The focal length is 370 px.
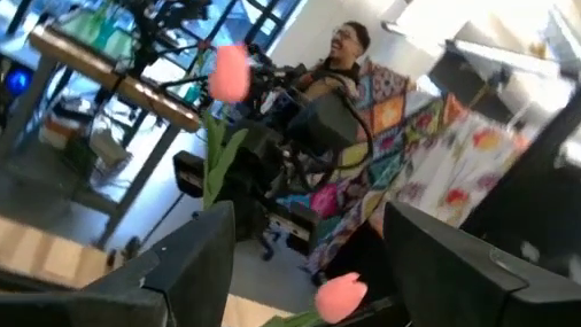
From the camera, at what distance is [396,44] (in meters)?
4.78

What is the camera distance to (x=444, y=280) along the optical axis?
0.08 m

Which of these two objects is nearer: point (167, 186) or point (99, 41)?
point (99, 41)

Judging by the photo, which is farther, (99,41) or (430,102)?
(430,102)

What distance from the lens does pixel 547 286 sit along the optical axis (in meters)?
0.06

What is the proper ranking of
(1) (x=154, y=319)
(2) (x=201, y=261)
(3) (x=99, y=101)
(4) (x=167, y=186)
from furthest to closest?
(4) (x=167, y=186), (3) (x=99, y=101), (2) (x=201, y=261), (1) (x=154, y=319)

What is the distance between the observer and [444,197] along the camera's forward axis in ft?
8.07

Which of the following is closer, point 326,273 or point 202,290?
point 202,290

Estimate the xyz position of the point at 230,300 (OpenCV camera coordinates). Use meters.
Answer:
(-0.120, 0.271, 0.738)

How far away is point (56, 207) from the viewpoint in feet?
6.07

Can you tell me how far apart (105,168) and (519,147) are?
233.6cm

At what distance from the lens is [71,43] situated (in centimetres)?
148.7

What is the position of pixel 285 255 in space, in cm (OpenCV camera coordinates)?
(-4.6, 74.7, 305.1)

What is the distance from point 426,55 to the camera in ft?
15.86

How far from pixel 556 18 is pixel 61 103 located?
3.99m

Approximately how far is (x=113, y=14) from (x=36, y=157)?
0.94m

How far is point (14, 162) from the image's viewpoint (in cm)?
159.0

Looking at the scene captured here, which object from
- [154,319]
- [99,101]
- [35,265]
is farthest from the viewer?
[99,101]

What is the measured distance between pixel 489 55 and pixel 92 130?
10.884ft

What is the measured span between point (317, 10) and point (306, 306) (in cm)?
363.9

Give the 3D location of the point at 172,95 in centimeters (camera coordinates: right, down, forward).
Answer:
(-55.9, -32.1, 173.2)

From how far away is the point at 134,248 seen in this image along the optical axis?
0.64m

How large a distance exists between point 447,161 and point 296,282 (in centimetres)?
138.3
